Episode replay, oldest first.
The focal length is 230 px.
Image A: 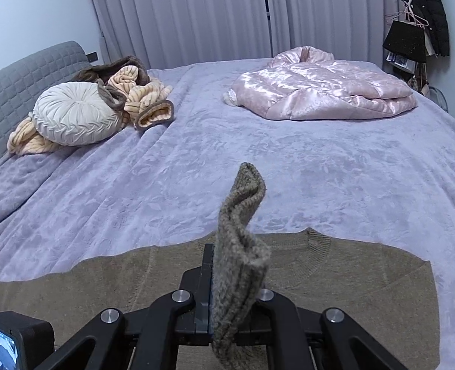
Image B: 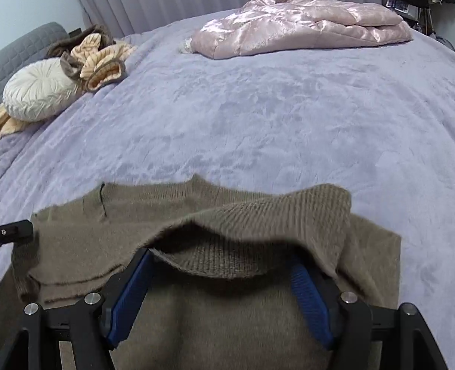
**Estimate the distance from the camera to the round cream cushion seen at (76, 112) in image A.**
roughly 58.8 centimetres

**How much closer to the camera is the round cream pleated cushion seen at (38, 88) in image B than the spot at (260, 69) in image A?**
48.5 centimetres

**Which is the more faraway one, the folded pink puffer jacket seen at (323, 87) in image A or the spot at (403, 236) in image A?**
the folded pink puffer jacket seen at (323, 87) in image A

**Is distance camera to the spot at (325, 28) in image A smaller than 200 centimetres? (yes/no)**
yes

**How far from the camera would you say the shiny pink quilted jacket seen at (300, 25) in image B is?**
roughly 37.2 centimetres

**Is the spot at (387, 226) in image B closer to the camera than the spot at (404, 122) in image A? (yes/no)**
yes

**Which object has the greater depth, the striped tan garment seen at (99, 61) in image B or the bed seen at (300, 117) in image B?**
the striped tan garment

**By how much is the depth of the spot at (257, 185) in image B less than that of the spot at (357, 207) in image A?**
11.4 centimetres

